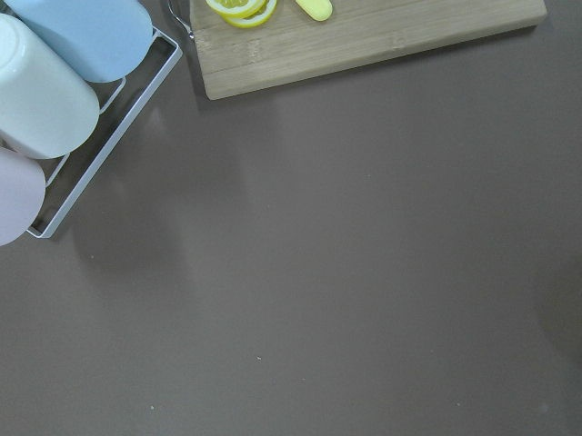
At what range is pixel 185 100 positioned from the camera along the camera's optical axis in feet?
1.36

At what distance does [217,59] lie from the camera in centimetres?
39.8

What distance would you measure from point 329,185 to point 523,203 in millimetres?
183

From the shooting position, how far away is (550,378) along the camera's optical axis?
0.39 m

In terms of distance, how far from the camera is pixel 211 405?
0.40 m

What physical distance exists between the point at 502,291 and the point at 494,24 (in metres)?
0.25

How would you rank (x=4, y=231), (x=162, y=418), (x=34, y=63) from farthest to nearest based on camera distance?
(x=162, y=418), (x=4, y=231), (x=34, y=63)

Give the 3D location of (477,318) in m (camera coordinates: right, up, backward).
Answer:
(0.173, -0.091, -0.393)

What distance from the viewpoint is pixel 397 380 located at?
0.39 m

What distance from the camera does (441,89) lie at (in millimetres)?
407

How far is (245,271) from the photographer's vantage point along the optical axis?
15.81 inches

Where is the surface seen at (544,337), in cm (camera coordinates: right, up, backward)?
(23.4, -10.8, -39.0)

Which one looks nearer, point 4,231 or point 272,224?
point 4,231

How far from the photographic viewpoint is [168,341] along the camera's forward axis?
0.40 metres

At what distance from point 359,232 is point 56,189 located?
11.61 inches

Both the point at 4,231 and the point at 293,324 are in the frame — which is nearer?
the point at 4,231

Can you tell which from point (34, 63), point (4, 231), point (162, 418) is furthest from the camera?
point (162, 418)

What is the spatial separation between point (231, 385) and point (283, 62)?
12.08 inches

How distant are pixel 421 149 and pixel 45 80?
0.31 metres

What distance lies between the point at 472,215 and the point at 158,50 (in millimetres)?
341

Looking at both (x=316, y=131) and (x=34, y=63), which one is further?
(x=316, y=131)

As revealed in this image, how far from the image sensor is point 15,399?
0.40m

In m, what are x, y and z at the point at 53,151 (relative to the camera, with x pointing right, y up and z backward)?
(-0.179, 0.052, -0.317)
